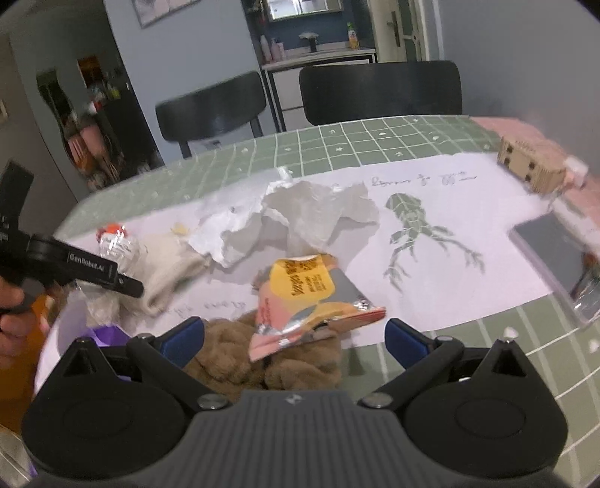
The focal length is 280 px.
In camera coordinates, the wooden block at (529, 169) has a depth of 29.1 cm.
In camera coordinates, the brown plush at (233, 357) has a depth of 16.9 cm.
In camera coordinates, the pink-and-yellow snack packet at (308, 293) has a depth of 20.1 cm.
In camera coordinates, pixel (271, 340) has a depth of 17.1 cm.
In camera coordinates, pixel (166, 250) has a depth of 35.6 cm.
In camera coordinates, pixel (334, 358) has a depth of 18.0 cm.
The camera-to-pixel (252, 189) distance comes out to 41.8 cm.
